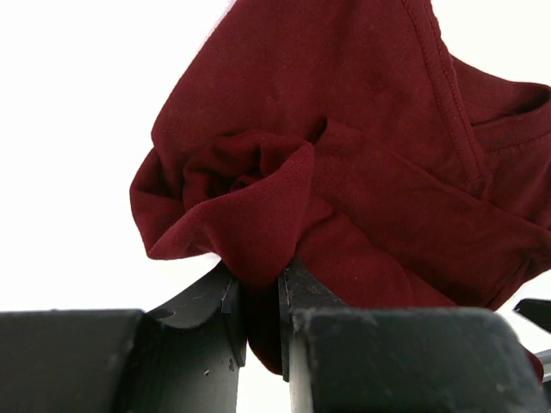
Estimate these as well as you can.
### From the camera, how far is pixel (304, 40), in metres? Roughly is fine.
Depth: 0.14 m.

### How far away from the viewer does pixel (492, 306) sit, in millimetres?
I'd say 240 mm.

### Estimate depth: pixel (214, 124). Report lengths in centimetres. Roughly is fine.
14 cm, roughly.

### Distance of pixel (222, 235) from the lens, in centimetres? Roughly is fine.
About 11 cm.

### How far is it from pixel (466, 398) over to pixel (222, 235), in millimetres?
Approximately 88 mm.

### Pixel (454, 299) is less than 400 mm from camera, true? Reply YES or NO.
YES

